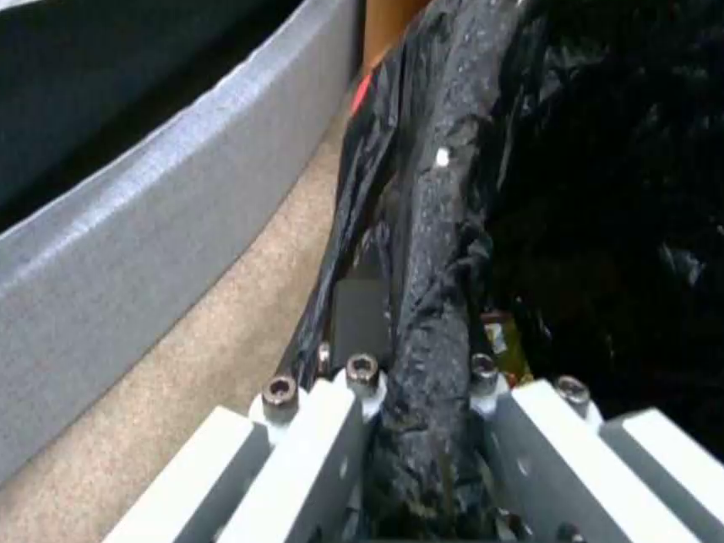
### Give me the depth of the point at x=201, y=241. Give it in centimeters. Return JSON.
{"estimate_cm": 52.6}

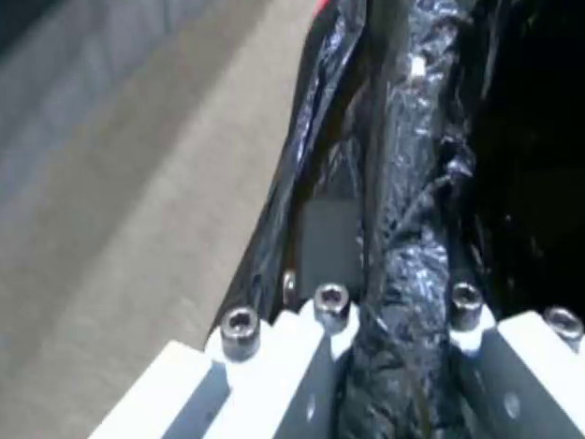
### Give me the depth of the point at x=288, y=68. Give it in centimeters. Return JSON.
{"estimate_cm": 66.1}

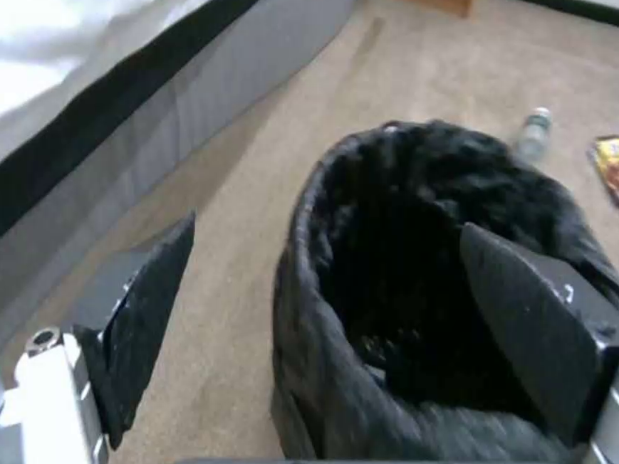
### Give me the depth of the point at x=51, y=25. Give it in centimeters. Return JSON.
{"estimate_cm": 28.7}

